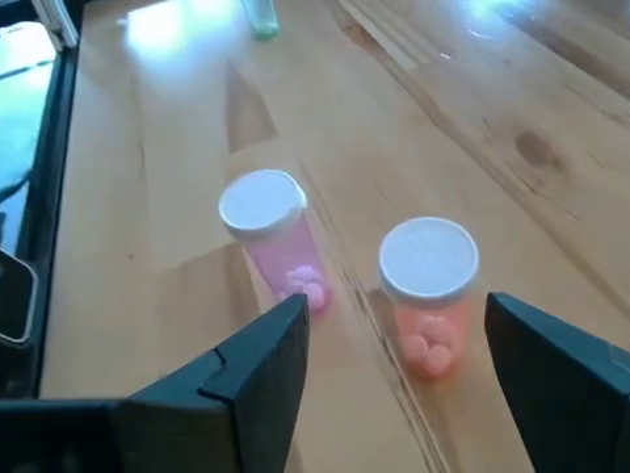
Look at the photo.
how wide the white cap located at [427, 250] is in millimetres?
26 mm
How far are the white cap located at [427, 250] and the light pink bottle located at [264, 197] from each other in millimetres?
55 mm
